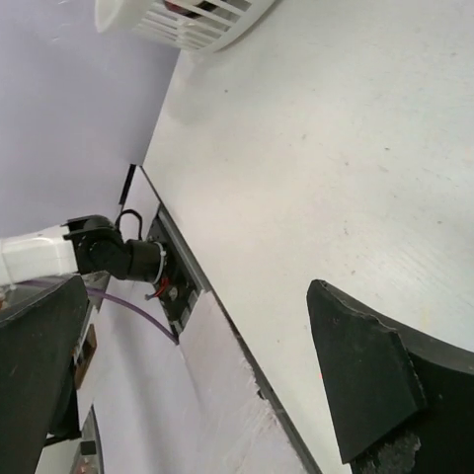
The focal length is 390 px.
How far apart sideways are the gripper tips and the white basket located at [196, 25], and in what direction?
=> 0.7 in to the left
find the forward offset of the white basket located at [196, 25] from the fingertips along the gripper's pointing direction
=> roughly 17.1 in
